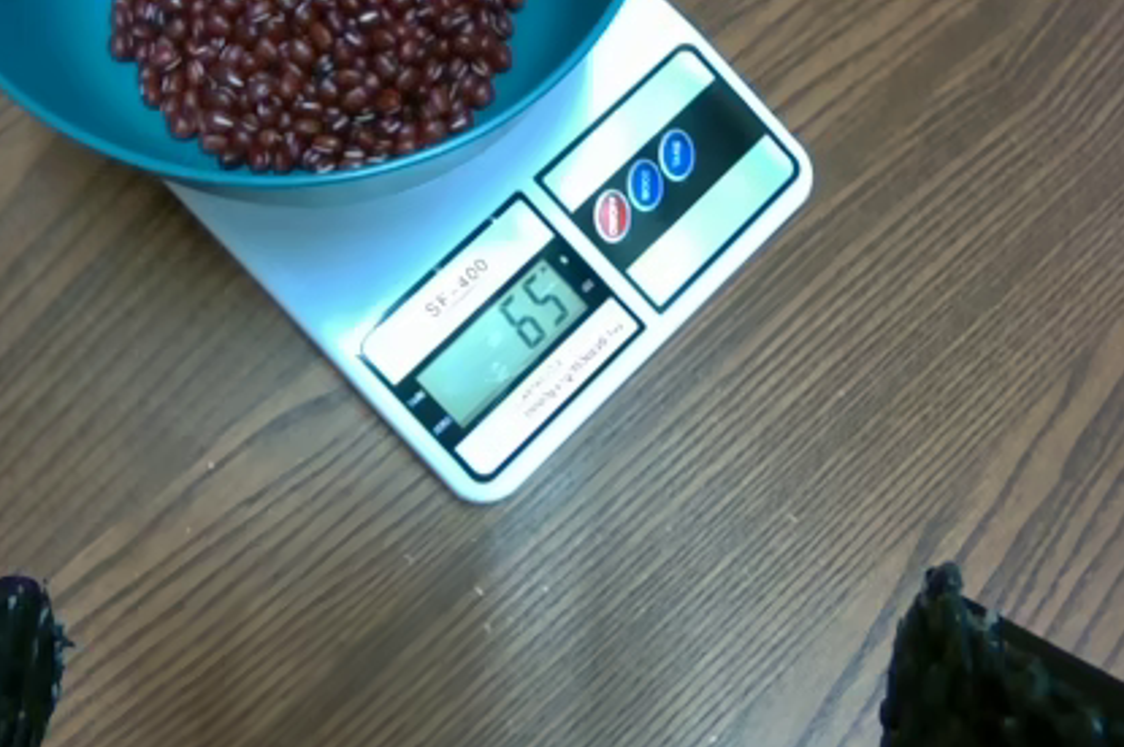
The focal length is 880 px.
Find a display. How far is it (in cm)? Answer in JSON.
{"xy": [518, 328], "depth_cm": 25.8}
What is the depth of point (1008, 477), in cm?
27.8
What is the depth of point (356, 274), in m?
0.254
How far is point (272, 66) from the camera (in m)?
0.236
